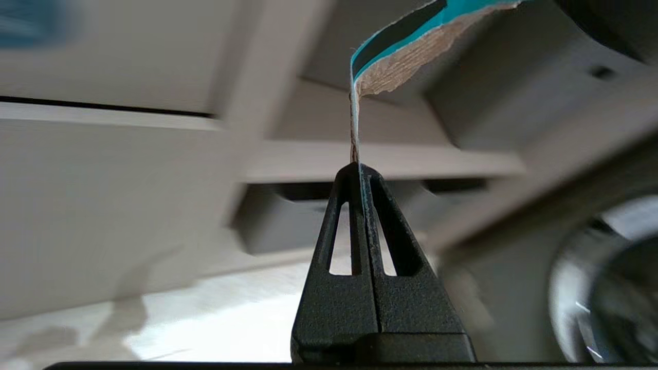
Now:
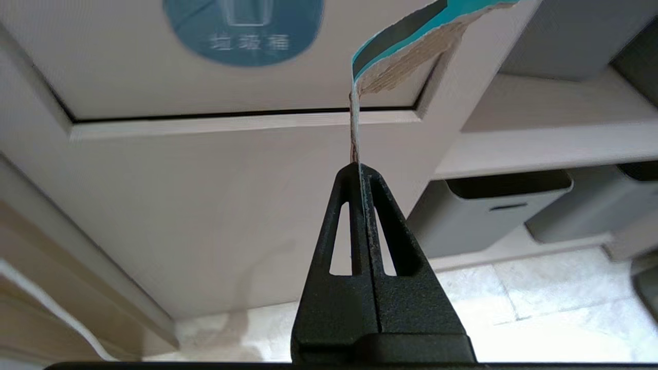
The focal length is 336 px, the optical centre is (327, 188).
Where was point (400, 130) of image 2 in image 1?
[193, 135]
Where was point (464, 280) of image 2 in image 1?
[302, 273]
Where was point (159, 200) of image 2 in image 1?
out of view
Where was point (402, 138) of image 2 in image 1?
[198, 143]
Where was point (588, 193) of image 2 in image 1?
[403, 200]
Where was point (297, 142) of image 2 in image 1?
[66, 137]
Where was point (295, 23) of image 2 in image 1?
[30, 9]
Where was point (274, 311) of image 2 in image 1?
[90, 310]
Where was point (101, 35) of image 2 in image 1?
out of view
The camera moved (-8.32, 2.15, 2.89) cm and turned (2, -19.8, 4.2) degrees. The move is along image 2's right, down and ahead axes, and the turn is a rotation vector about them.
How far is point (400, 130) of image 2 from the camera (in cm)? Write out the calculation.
Same point in image 1: (193, 135)
Lens distortion: small
Corrected for the turn = (193, 135) rotated by (-2, 19.8, -4.2) degrees = (313, 156)
Parallax in x = 313 - 400 = -87 px
Pixels from centre = 313 - 327 = -14 px
Depth = (focal length × move right - pixels from centre × move ahead) / parallax = (336 × (-8.32) - (-14) × 2.89) / (-87) = (-2795.52 - (-40.46)) / (-87) = -2755.06 / (-87) = 31.7 cm
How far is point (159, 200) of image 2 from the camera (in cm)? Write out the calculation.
Same point in image 1: out of view, so can't triangulate
Depth ≈ 32.1 cm
